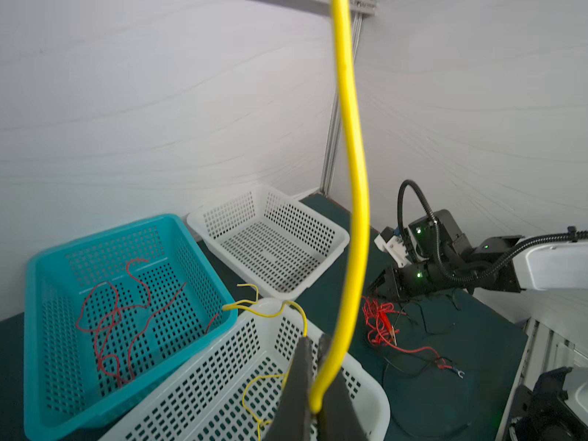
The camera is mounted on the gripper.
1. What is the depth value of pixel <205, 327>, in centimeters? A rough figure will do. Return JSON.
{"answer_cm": 52}
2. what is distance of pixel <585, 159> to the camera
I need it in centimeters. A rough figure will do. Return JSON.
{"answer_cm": 43}
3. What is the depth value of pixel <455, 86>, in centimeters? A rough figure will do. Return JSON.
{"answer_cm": 56}
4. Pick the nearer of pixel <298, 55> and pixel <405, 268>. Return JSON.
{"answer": "pixel <405, 268>"}
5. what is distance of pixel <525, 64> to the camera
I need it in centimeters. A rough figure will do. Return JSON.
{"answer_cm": 45}
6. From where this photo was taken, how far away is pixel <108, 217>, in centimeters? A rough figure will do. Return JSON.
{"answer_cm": 56}
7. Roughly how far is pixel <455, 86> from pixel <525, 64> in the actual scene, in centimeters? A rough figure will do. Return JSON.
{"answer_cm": 13}
